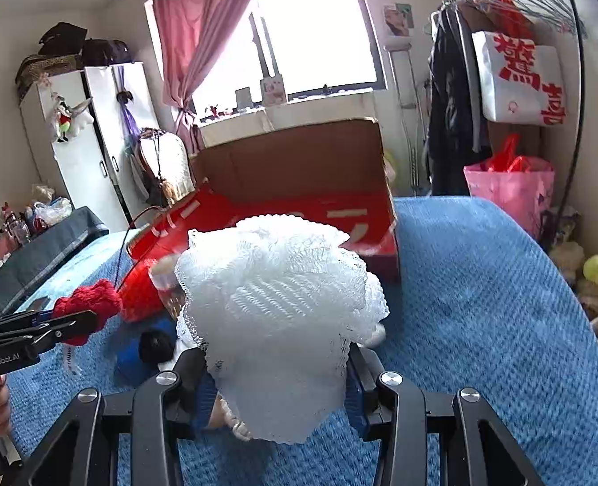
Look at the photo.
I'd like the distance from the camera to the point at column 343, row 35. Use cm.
Around 136.5 cm.
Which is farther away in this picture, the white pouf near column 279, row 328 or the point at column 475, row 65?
I'd go with the point at column 475, row 65.
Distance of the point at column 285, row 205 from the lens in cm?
The camera is 47.2 cm from the point at column 285, row 205.
